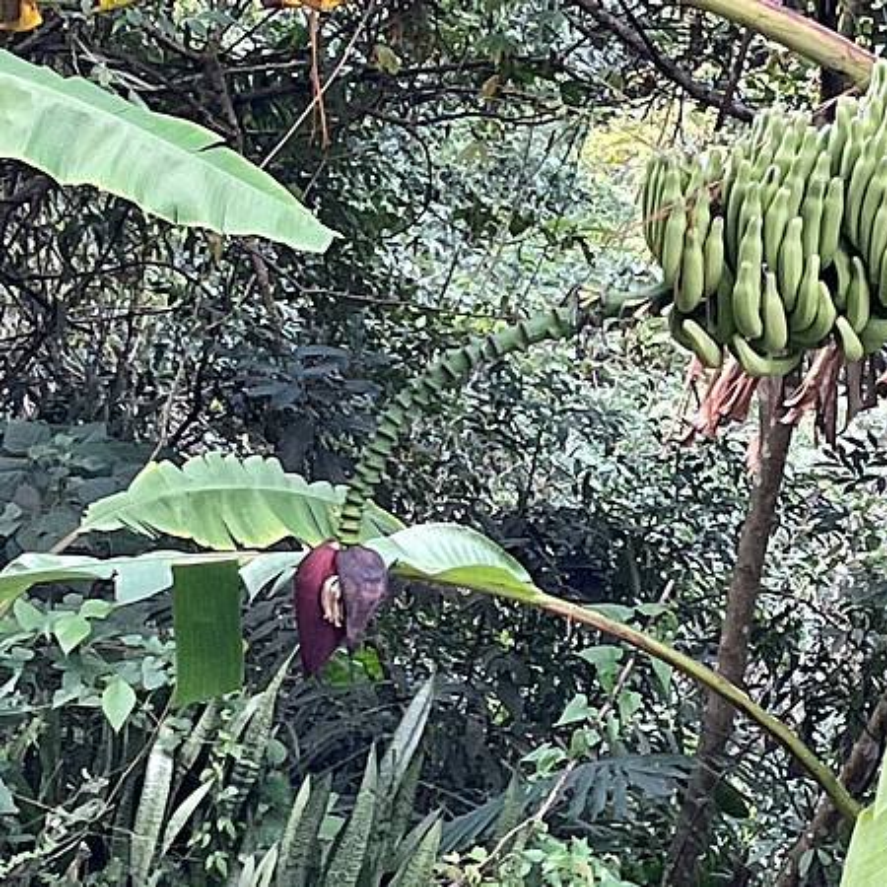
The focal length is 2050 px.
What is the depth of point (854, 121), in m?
2.330
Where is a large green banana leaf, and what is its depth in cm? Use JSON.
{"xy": [229, 505], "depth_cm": 312.8}
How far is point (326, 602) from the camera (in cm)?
242.5
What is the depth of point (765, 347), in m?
2.337
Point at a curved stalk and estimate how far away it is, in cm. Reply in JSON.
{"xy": [681, 667], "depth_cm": 324.6}
